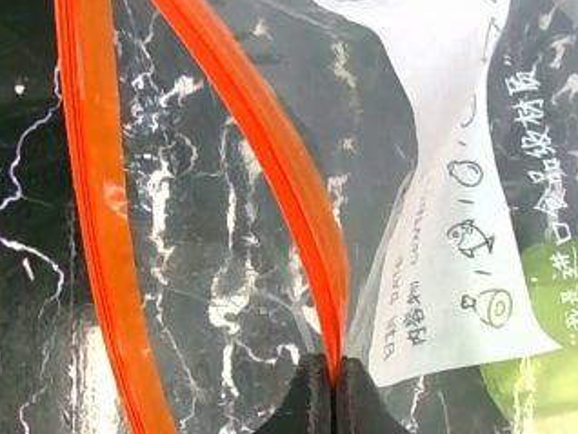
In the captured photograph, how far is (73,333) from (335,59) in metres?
0.183

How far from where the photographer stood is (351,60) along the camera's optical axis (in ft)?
1.142

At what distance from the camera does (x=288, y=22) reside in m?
0.351

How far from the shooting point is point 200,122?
1.171ft

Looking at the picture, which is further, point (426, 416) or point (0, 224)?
point (0, 224)

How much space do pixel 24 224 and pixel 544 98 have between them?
259mm

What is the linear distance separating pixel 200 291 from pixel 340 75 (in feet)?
0.406

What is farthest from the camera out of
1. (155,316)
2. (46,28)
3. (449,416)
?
(46,28)

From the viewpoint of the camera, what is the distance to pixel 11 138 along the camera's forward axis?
1.196 feet

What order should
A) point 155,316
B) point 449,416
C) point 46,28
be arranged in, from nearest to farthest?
point 449,416 < point 155,316 < point 46,28

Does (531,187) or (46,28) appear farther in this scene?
(46,28)

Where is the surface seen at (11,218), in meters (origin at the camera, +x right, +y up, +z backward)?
(-0.135, -0.002, -0.360)

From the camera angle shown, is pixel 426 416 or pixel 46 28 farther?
pixel 46 28

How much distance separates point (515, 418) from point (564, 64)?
171mm

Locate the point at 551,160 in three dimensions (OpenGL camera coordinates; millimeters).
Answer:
(125, 27, -333)

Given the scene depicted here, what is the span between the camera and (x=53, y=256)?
35.5cm

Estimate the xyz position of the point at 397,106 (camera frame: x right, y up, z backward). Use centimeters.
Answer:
(5.2, 5.2, -34.2)

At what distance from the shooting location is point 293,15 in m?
0.351

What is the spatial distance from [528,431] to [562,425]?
0.052ft

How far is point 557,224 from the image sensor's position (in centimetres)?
32.8

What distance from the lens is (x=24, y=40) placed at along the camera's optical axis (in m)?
0.371

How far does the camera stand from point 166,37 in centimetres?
36.4
